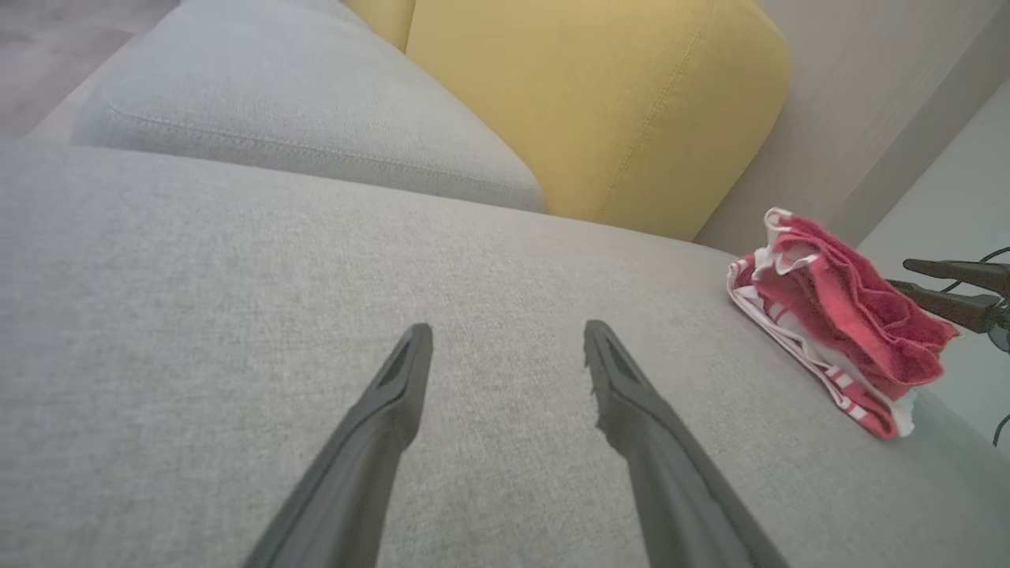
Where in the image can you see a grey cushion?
(300, 118)
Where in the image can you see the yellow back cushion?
(592, 103)
